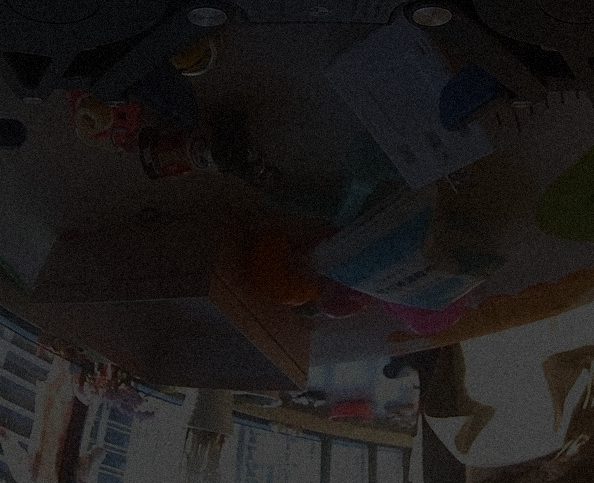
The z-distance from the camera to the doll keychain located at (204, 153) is 187 mm.
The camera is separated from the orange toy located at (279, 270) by 255 mm.
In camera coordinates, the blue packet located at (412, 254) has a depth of 210 mm.
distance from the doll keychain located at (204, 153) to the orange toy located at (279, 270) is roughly 100 mm
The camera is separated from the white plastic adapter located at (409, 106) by 154 mm.
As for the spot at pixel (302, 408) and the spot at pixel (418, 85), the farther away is the spot at pixel (302, 408).
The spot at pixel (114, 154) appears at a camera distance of 227 mm.
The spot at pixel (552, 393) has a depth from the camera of 631 mm.
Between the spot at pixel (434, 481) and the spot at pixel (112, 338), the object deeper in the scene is the spot at pixel (434, 481).
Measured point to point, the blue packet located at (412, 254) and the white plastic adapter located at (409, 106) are 88 mm apart.
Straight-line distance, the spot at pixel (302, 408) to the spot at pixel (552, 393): 2211 mm.
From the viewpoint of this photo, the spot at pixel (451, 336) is 394 mm away.
